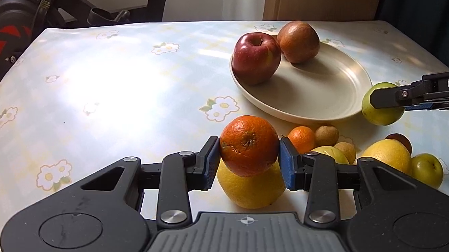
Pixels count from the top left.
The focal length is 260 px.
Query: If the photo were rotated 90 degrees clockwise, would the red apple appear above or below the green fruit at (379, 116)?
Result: Above
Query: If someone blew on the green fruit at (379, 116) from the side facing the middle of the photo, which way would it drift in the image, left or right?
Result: Right
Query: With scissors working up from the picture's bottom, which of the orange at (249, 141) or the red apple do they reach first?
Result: The orange
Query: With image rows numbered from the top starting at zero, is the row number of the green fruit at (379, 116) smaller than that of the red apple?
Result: No
